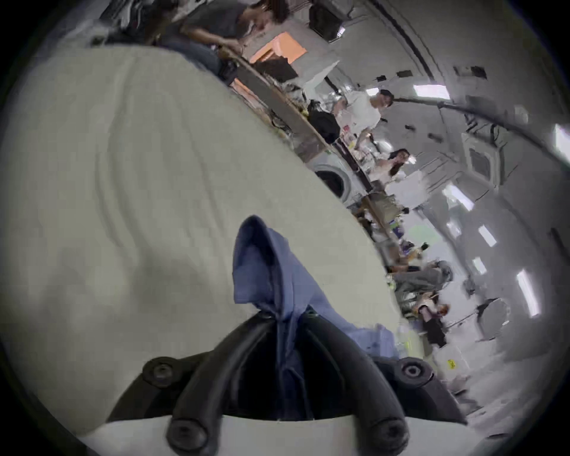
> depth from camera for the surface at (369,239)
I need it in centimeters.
Depth: 143.6cm.
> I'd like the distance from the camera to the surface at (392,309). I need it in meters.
Approximately 0.854m.
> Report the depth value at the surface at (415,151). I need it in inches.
Roughly 221.4in from the viewpoint.
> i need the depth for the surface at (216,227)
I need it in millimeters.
It's about 237mm away.
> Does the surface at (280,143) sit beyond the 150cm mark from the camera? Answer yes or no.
no
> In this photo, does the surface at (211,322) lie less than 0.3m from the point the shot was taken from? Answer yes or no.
yes
